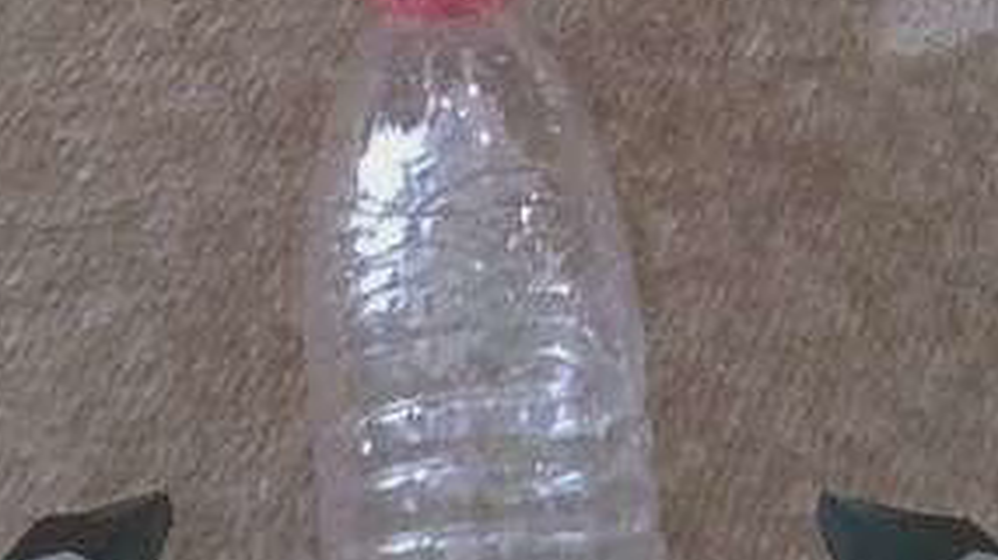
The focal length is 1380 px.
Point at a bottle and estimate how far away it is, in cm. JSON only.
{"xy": [474, 327], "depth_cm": 25.0}
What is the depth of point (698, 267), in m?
0.298
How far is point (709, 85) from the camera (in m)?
0.312
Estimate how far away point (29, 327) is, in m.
0.293
